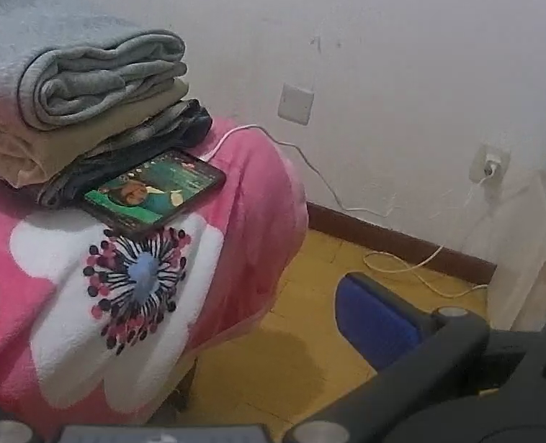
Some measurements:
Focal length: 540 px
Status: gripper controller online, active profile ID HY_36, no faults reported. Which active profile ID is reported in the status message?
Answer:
HY_36
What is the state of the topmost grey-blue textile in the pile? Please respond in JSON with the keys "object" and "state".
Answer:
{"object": "grey-blue textile", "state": "folded"}
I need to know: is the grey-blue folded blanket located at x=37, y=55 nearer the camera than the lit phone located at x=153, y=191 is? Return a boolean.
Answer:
True
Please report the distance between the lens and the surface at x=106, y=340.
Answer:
Roughly 404 millimeters.
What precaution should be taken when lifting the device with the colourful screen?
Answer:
Avoid pulling on its attached cable.
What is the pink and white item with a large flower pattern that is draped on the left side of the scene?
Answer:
It is a soft fabric covering, resembling a blanket, with a large floral design.
